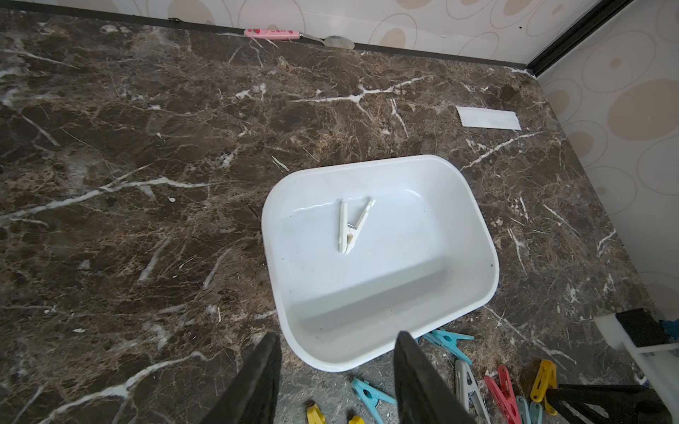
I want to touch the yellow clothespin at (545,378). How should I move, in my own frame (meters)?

0.270 right, 0.229 down, 0.118 forward

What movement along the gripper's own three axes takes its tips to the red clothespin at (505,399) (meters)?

0.198 right, 0.220 down, 0.091 forward

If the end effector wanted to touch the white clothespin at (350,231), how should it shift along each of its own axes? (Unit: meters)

0.016 right, 0.054 down, 0.171 forward

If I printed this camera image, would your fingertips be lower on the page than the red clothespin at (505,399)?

No.

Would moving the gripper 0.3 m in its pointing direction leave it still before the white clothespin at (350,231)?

No.

